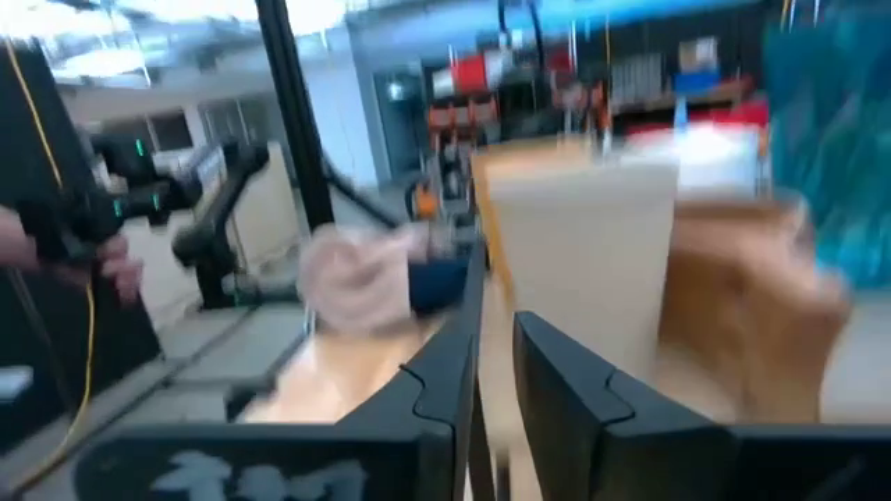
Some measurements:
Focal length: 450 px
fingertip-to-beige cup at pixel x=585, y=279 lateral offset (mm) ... right: 45
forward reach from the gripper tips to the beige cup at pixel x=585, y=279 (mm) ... 71
